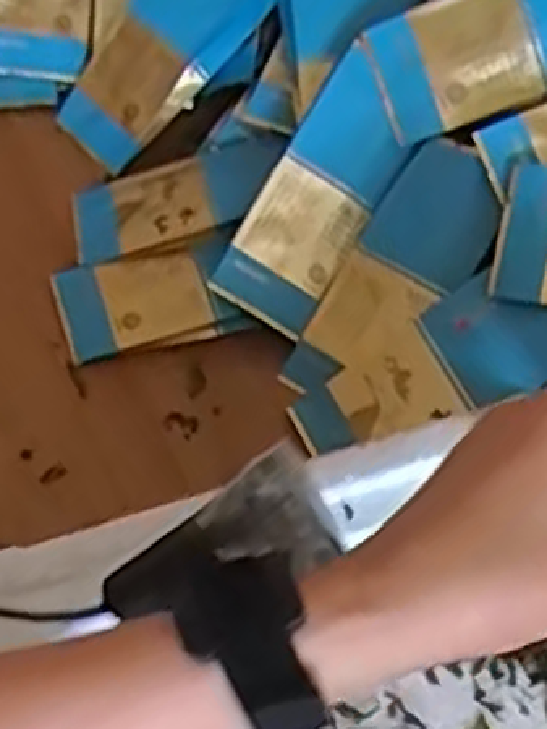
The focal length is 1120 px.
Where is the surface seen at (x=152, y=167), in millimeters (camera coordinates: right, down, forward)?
(-61, -99, 583)

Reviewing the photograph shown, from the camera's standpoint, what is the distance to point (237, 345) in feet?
1.725

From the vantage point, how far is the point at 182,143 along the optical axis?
23.75 inches

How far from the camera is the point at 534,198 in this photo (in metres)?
0.465

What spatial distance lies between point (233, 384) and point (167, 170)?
129 mm

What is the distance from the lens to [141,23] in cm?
59.3

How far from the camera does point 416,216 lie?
51.3 cm

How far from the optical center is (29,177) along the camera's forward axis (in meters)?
0.584

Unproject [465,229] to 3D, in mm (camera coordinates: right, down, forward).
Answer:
(82, -57, 492)

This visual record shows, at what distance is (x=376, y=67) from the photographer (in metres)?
0.525

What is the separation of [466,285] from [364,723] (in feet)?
0.619

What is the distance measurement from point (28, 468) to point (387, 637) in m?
0.224

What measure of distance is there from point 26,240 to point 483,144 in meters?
0.222

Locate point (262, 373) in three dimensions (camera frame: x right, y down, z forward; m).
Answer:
(-0.005, 0.005, 0.518)

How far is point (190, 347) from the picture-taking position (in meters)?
0.525

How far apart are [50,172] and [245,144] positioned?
102 mm

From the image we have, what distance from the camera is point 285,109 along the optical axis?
56.9 centimetres

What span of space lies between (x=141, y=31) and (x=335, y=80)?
0.124 metres
